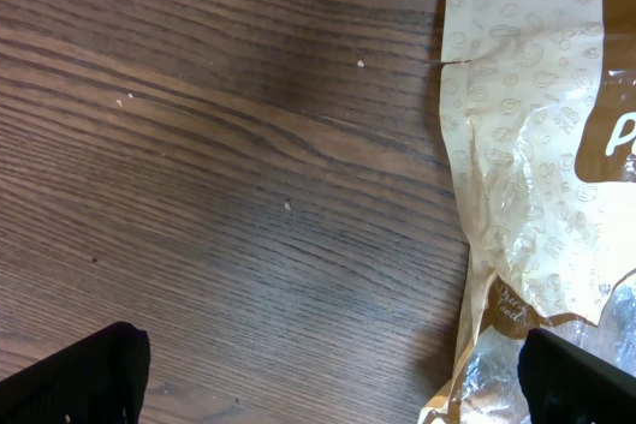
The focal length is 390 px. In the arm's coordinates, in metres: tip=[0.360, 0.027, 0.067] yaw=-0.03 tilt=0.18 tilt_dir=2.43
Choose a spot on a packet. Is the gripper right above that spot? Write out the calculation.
Packet: pixel (577, 75)
Going straight down, the gripper lands at: (351, 229)
Error right in the picture ≈ 0.066 m
Error up in the picture ≈ 0.064 m
Picture right, in the arm's axes = (cos(yaw), sin(yaw)) = (cos(-0.03), sin(-0.03)) = (1.000, -0.030)
Picture up, in the arm's axes = (-sin(yaw), cos(yaw)) = (0.030, 1.000)
Move = error right × picture right + error up × picture up = 0.066 × (1.000, -0.030) + 0.064 × (0.030, 1.000) = (0.068, 0.062) m
Goal = tip + move = (0.360, 0.027) + (0.068, 0.062) = (0.428, 0.089) m
Distance to move = √(0.068² + 0.062²) = 0.092 m
Lined up (within 0.02 m)? 0.092 ≥ 0.02, so no
